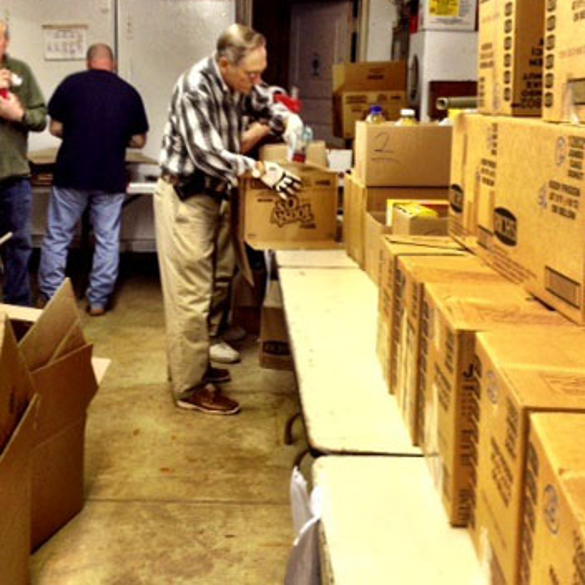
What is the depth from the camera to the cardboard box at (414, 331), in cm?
177.3
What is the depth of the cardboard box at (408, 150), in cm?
317.4
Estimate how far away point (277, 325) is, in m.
3.773
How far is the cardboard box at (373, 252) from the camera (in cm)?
301.2
